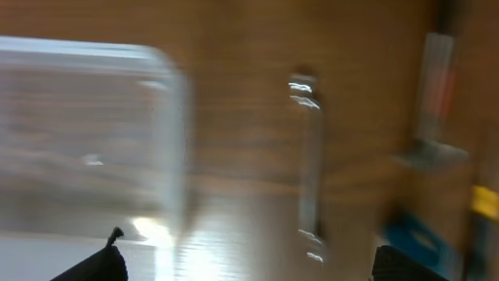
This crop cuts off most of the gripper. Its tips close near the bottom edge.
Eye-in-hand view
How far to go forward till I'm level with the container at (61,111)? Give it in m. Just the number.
0.196
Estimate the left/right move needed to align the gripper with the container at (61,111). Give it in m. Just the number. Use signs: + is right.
-0.165
